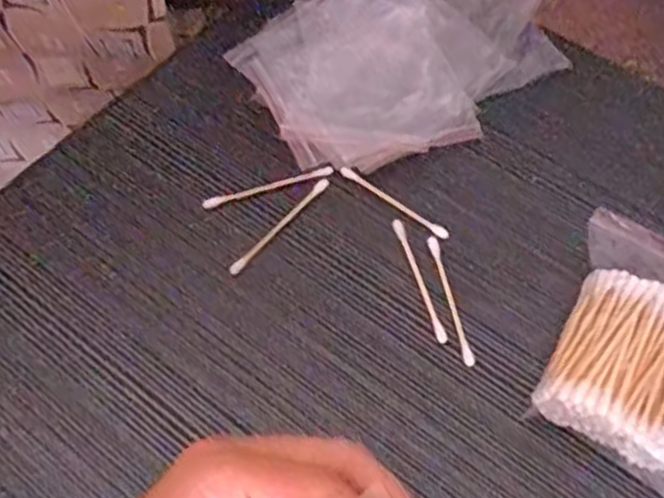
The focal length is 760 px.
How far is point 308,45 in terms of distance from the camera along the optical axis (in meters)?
0.452

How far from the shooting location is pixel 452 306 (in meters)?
0.365

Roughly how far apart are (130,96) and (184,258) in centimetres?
11.9

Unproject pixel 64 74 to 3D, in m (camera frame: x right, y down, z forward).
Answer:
(-0.238, -0.160, 0.717)

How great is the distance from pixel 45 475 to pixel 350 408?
0.443 ft

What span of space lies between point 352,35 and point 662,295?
240 mm

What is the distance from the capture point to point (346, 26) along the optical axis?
0.458 metres

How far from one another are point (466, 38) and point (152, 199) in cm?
20.5

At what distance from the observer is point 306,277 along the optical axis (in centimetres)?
38.1

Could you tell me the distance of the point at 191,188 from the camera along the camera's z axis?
0.415 m

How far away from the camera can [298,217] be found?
0.402 m

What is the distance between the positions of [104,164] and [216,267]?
93mm

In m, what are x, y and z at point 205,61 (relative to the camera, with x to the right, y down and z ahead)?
(-0.072, -0.112, 0.456)

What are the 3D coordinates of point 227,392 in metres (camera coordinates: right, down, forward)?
(-0.046, 0.066, 0.361)

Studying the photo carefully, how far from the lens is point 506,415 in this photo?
341mm

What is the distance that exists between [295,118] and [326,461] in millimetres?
218

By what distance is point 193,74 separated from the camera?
0.455 m

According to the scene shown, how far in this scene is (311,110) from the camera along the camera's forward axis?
1.394ft
